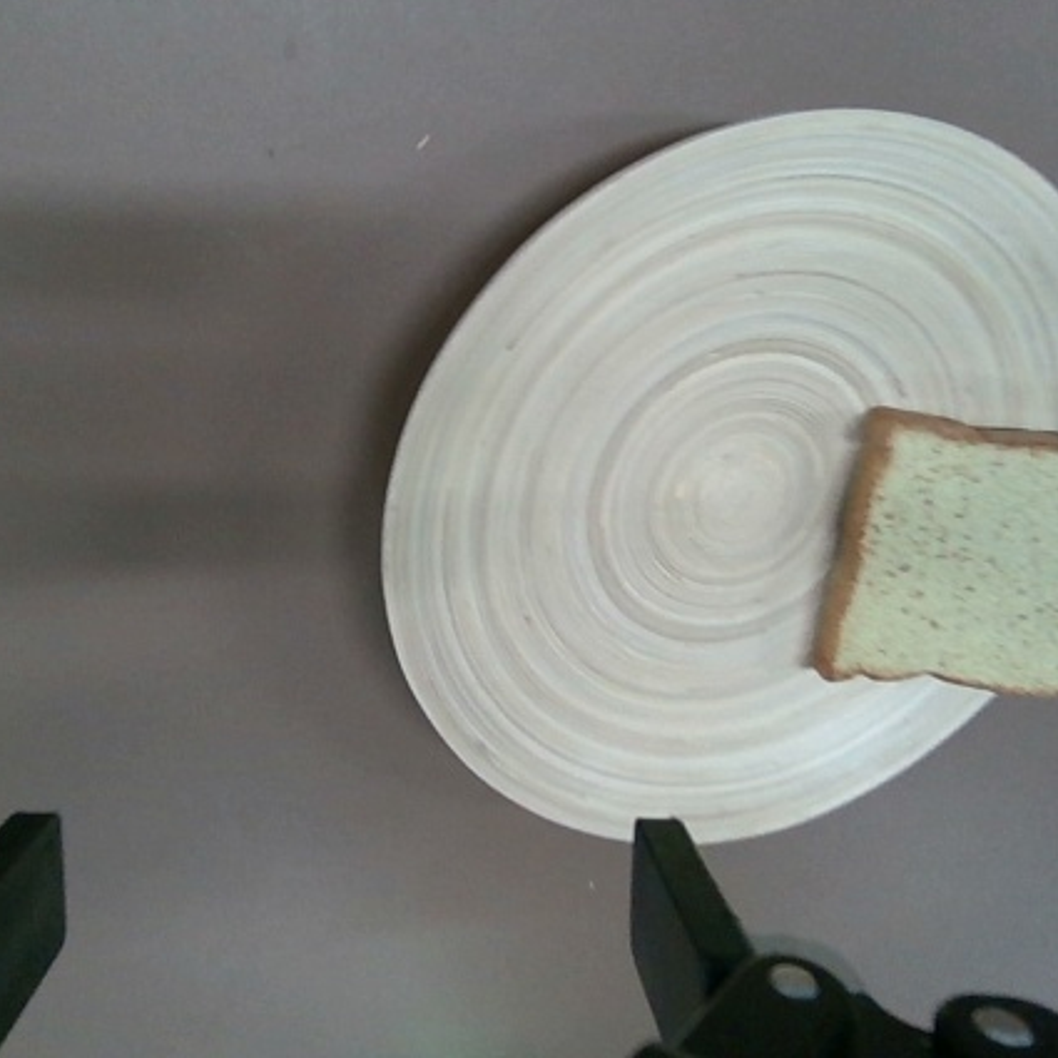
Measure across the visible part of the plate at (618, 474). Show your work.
Real size ≈ 29.5 cm
Edges: (557, 821), (927, 121)
Size in pixels = √((927 - 557)² + (821 - 121)²) = 792 px
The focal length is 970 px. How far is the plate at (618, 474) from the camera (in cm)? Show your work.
Distance from the camera = focal length · real size / size in pixels = 970 · 29.5 / 792 = 36.1 cm
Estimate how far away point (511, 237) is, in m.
0.339
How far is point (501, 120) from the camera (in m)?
0.321
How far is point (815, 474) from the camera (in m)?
0.390
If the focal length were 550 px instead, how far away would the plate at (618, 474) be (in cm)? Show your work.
Distance from the camera = focal length · real size / size in pixels = 550 · 29.5 / 792 = 20.5 cm
